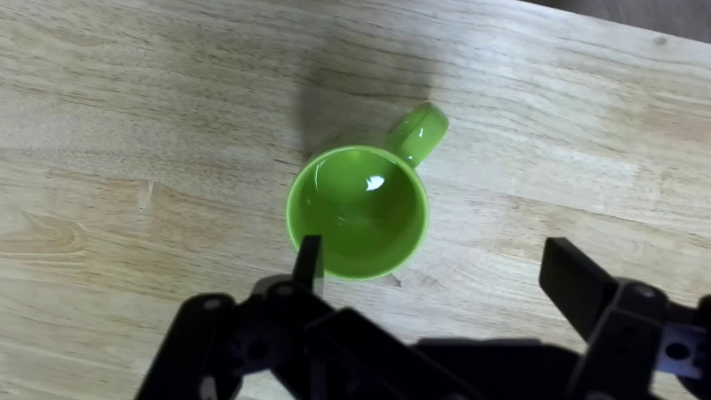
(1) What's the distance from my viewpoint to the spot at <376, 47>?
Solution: 30.2 centimetres
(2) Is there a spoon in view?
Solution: No, there is no spoon in view.
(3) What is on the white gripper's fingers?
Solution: The gripper is black, not white, and it isn't holding anything.
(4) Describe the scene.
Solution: A shiny green mug sits on a light wooden surface, seen from above. The black fingers of a gripper reach in from the bottom of the view. A darker area shows past the edge of the wood at the top right.
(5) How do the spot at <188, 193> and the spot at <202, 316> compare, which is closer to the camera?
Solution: the spot at <202, 316>
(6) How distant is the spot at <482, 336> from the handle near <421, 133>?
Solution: 22.5 centimetres
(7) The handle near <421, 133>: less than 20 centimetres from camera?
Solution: no
